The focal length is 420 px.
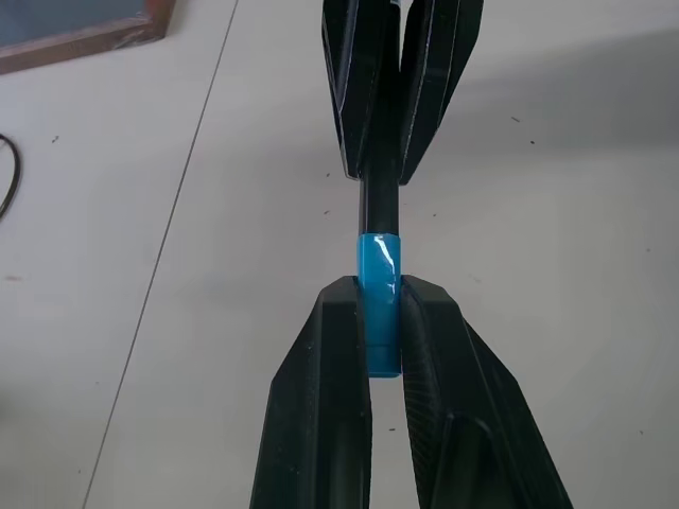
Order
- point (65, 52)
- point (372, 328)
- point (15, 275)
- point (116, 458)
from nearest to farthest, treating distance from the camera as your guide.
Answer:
point (372, 328), point (116, 458), point (15, 275), point (65, 52)

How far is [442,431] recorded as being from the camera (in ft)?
0.197

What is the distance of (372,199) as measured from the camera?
0.105 metres

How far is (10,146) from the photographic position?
318 mm

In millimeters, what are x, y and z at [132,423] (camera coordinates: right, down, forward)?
(-101, 82, 201)

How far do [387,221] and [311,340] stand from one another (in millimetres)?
42

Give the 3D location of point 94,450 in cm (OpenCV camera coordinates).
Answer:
(-11.8, 9.4, 19.9)

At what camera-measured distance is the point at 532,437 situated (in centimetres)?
6.0

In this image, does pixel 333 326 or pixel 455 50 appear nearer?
pixel 333 326

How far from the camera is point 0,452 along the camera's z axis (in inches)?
8.19

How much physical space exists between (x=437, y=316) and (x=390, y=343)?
0.067 feet

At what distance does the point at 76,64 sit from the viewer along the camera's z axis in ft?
1.145

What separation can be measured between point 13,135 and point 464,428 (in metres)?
0.400

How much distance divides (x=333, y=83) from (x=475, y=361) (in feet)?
0.234

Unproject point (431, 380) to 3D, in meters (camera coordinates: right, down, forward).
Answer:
(0.014, 0.019, 0.065)

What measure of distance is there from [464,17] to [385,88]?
0.024 metres

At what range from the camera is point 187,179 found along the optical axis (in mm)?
267

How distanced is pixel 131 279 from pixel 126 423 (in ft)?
0.263

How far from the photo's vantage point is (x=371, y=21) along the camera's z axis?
94mm

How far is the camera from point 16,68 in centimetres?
34.2

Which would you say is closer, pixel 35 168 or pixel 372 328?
pixel 372 328

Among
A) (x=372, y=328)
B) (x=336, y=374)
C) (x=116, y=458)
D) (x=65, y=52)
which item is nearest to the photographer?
(x=336, y=374)
